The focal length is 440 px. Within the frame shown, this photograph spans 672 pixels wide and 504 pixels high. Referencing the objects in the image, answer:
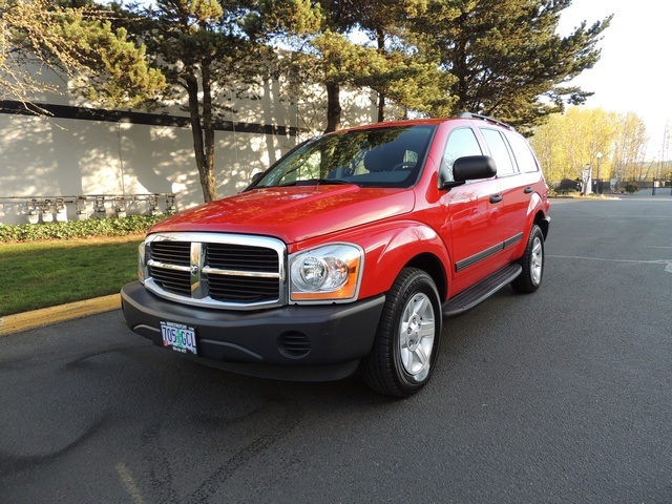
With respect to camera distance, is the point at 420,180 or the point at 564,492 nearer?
the point at 564,492

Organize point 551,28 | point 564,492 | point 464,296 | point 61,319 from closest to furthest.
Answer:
point 564,492, point 464,296, point 61,319, point 551,28

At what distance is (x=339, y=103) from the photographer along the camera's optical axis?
59.4 ft

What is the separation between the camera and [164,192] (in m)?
14.4

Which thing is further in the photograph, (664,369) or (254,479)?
(664,369)

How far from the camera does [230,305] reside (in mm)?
2586

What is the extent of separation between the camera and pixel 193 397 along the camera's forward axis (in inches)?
121

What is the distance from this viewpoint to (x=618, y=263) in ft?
24.5

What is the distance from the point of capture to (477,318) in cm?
466

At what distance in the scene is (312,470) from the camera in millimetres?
2275

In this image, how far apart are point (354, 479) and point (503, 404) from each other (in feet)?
4.00

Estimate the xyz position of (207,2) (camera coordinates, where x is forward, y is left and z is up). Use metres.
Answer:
(9.78, 2.88, 5.59)

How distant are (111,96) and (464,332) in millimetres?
9056

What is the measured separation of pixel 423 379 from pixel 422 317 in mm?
429

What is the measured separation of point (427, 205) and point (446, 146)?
759 mm

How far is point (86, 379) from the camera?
3.43 meters

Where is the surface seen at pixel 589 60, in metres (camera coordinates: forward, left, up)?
(18.95, -11.01, 8.32)

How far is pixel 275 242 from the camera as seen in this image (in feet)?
8.06

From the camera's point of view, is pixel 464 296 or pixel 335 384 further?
pixel 464 296

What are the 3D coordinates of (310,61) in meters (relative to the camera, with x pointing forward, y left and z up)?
(12.52, 0.74, 5.47)

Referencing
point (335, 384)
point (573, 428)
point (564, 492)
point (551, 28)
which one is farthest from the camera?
point (551, 28)

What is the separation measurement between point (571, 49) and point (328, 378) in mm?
20022

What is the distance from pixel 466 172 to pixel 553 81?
19033 mm
